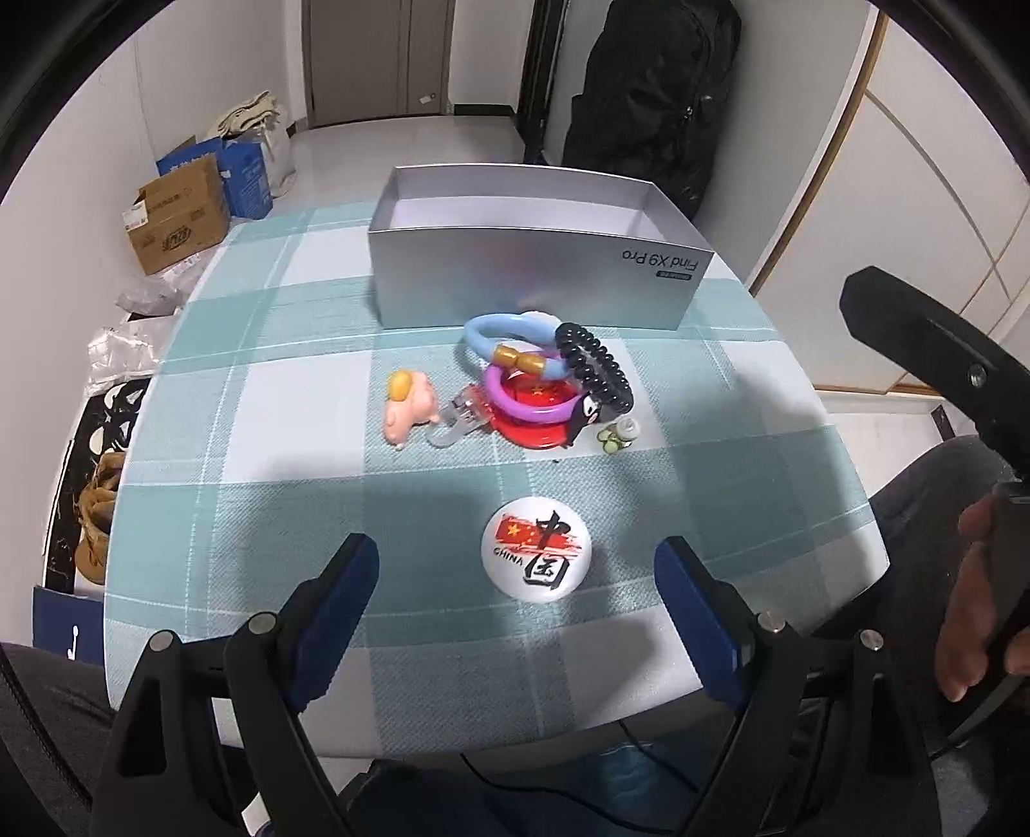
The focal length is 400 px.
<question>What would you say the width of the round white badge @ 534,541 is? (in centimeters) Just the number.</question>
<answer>4.3</answer>
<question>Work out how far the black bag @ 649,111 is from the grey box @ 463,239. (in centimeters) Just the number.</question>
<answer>40.9</answer>
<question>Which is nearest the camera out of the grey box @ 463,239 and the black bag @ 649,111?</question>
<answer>grey box</answer>
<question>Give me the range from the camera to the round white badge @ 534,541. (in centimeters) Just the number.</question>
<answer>14.9</answer>
